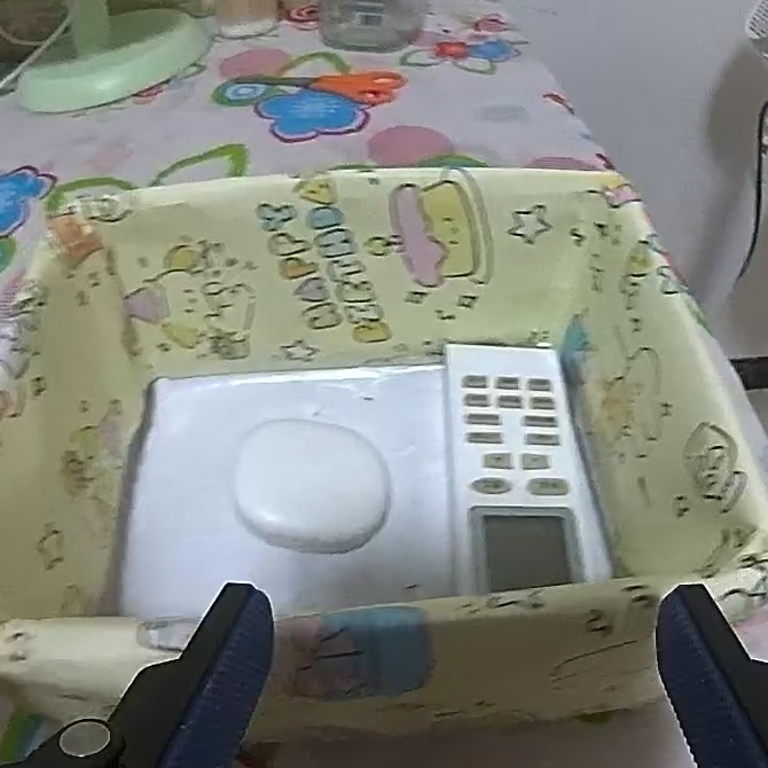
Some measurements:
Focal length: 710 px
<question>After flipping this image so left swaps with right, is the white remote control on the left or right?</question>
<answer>Left</answer>
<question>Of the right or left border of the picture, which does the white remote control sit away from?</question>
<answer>Left</answer>
